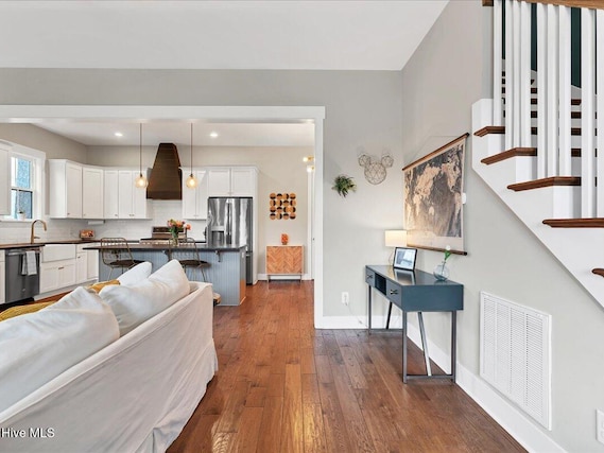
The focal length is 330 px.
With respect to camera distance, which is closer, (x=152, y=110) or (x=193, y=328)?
(x=193, y=328)

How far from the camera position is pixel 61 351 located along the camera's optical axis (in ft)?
3.60

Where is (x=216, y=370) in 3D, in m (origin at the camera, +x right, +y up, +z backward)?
(-0.69, -1.16, -2.64)

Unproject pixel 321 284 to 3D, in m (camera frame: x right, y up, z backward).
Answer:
(0.22, -0.67, -3.79)

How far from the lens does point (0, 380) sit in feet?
2.99

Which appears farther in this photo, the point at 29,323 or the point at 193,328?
the point at 193,328

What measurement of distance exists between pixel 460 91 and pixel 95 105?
148 inches

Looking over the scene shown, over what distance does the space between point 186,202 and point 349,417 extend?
6.04 m

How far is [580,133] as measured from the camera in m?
1.84

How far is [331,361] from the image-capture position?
2901 mm

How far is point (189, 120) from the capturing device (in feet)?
12.7

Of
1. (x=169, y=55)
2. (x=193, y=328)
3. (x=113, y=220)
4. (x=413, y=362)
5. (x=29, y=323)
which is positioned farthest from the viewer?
(x=113, y=220)

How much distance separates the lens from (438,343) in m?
2.88

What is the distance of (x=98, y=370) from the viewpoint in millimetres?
1166

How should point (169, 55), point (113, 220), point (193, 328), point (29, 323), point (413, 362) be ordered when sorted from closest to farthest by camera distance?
1. point (29, 323)
2. point (193, 328)
3. point (413, 362)
4. point (169, 55)
5. point (113, 220)

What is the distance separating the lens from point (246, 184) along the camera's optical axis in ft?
22.7

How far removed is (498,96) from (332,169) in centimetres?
192

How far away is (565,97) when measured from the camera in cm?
164

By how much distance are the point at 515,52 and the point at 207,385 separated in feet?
9.75

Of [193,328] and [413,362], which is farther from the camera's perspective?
[413,362]

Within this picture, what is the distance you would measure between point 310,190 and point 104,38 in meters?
4.81

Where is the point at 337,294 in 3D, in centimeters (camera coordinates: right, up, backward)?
(40, -78, -382)

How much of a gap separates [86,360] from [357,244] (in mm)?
3017
